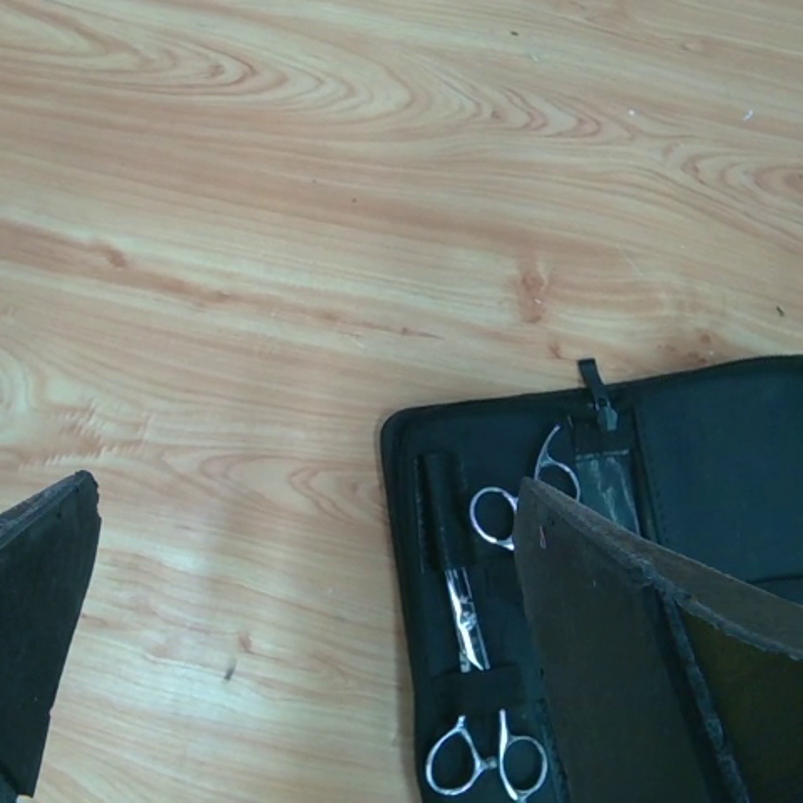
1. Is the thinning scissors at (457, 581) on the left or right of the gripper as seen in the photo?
Right for the thinning scissors at (457, 581).
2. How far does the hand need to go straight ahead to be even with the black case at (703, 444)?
Looks like 0.119 meters.
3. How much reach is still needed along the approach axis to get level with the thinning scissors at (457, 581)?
Roughly 0.066 meters.
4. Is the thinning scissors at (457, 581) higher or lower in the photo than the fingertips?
The thinning scissors at (457, 581) is lower in the photo.
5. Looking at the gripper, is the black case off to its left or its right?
My answer: right.
